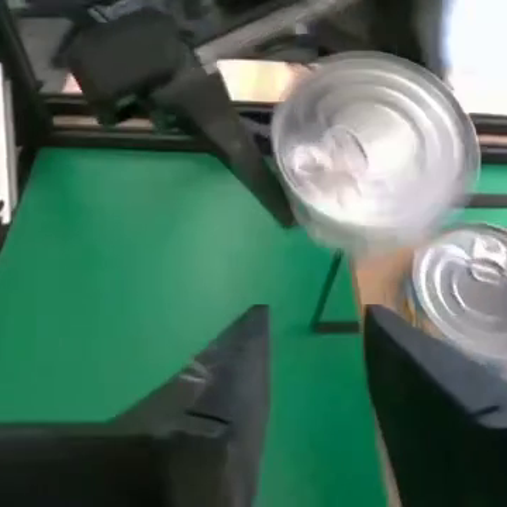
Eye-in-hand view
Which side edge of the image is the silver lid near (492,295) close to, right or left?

right

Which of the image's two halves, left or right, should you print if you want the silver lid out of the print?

left

